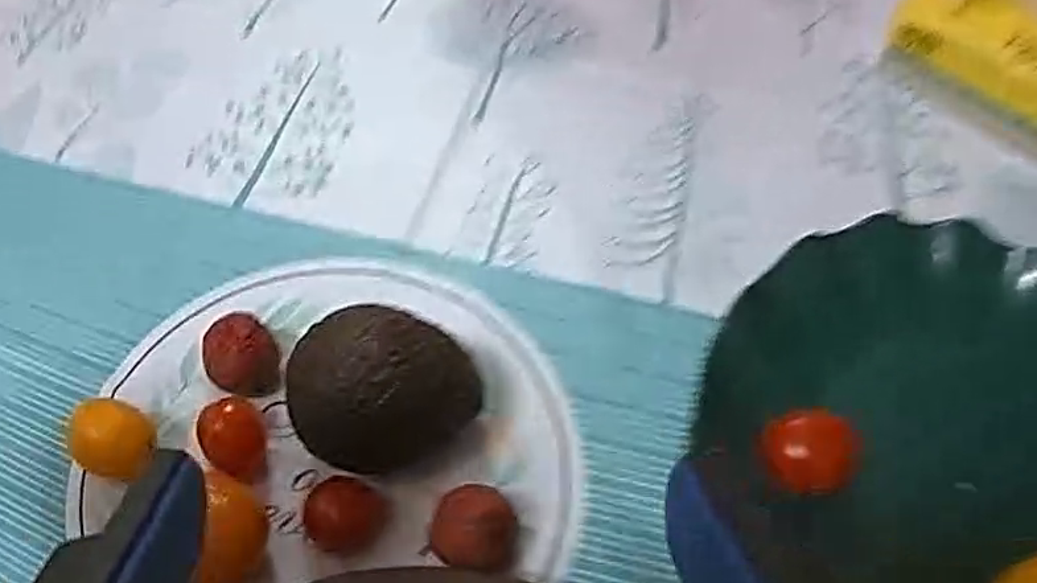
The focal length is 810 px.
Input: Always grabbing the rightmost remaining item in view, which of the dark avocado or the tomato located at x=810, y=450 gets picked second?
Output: The dark avocado
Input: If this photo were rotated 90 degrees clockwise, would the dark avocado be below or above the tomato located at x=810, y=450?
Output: Above
